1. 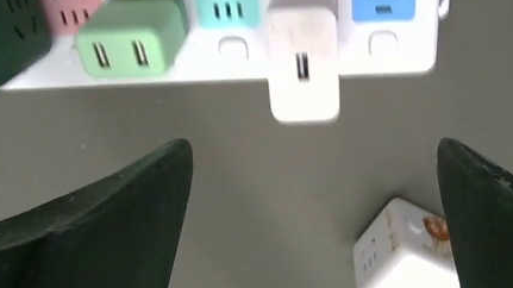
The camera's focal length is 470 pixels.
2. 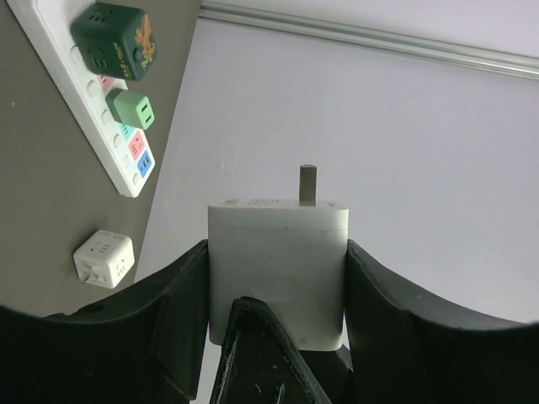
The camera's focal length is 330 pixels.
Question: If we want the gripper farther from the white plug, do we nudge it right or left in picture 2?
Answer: right

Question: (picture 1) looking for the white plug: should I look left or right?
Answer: right

